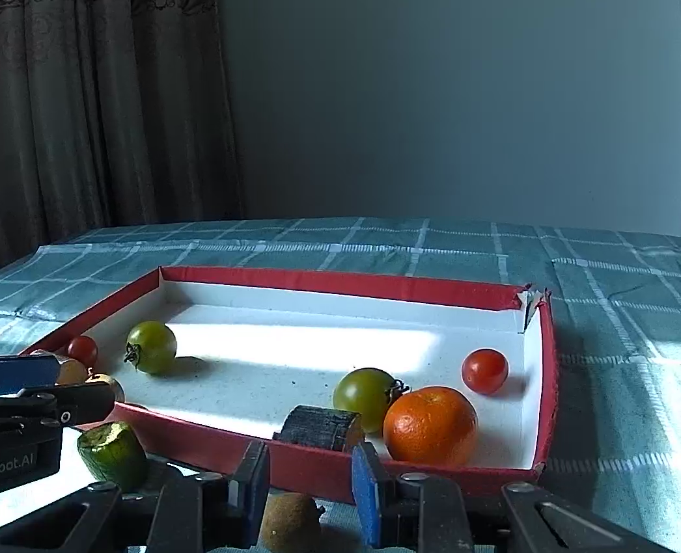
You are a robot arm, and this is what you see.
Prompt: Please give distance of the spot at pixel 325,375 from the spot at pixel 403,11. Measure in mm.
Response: approx 1056 millimeters

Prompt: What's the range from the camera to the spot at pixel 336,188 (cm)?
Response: Somewhere near 130.3 centimeters.

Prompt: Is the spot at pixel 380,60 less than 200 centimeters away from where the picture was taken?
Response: Yes

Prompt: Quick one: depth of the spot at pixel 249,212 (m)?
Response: Roughly 1.459 meters from the viewpoint.

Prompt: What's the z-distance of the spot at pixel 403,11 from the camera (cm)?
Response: Maybe 106.0 centimeters.

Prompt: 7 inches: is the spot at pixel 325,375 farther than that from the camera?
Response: Yes

